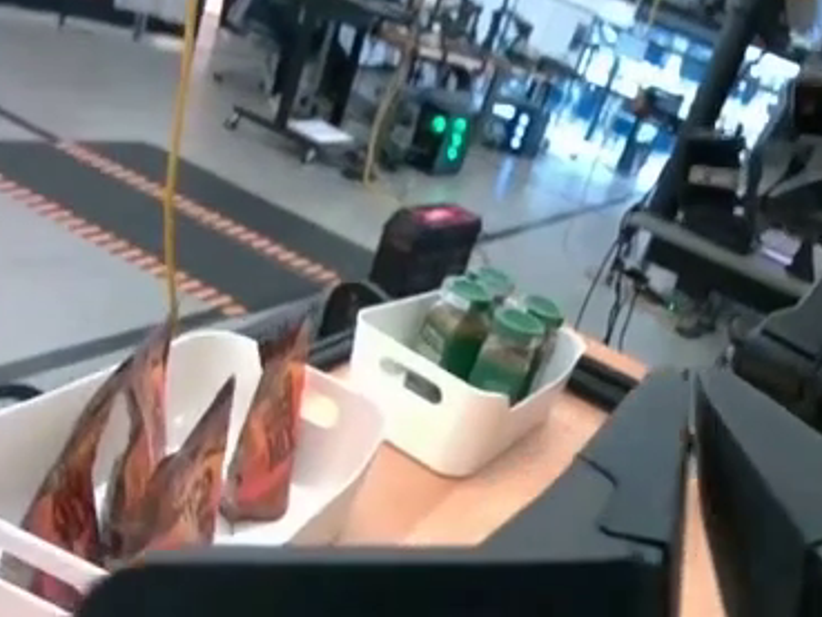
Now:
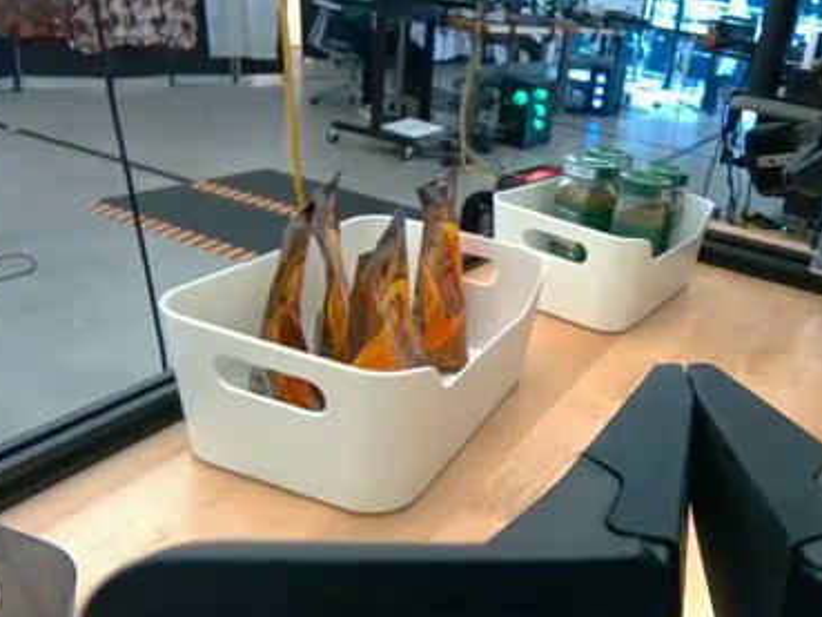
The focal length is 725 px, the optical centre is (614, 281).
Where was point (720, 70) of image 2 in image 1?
[641, 136]
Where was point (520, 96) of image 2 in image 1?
[438, 123]
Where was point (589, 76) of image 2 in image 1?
[512, 115]
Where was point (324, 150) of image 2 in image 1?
[217, 134]
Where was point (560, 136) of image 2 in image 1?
[471, 169]
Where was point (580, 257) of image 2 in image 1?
[435, 398]
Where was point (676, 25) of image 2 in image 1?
[607, 82]
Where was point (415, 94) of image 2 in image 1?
[330, 97]
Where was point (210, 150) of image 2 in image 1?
[87, 107]
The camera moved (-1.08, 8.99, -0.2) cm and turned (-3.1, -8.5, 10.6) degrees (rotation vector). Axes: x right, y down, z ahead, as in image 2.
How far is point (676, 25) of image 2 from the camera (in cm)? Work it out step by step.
Same point in image 1: (607, 82)
Lens distortion: small
Corrected for the turn = (607, 82) rotated by (3.1, 8.5, -10.6) degrees = (674, 33)
Disparity in y = 33 - 25 = 8 px, too small to triangulate
Depth: about 477.1 cm
